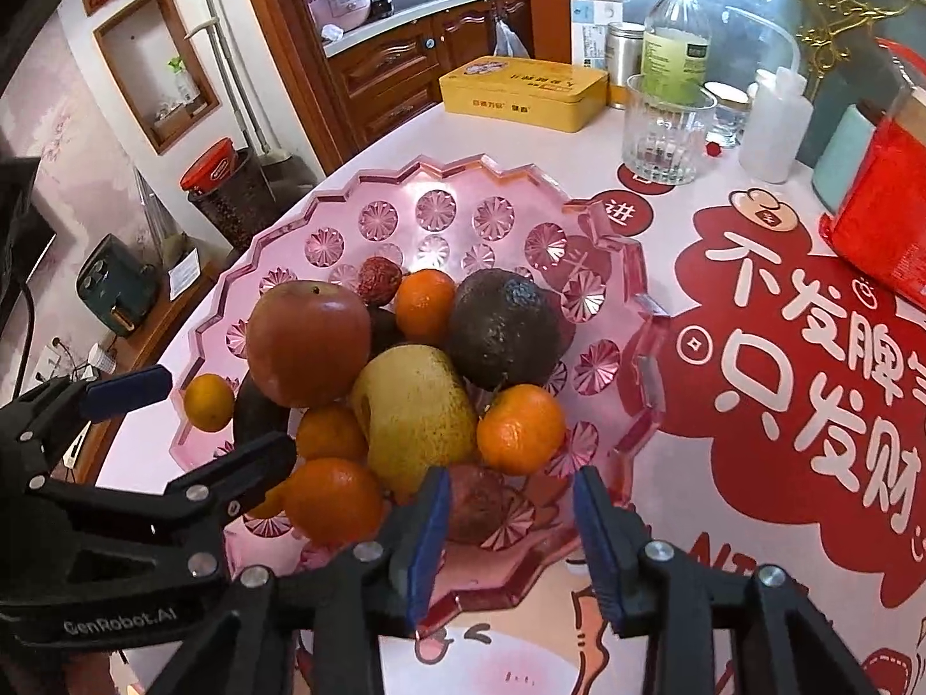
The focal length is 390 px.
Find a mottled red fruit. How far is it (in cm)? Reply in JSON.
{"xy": [381, 276], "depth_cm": 23.0}
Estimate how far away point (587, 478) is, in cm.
11.0
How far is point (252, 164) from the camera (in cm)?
86.9
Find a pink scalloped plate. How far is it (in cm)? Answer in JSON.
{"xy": [465, 216], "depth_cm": 24.4}
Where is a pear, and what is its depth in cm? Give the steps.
Location: (412, 409)
Opposite edges: (368, 443), (462, 383)
Span in the image = √((462 - 368)² + (443 - 383)²) = 112 px
Physical span ≈ 4.9 cm
Distance = focal length · physical span / span in the image = 390 · 4.9 / 112 = 17.1 cm
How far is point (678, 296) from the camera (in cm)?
25.1
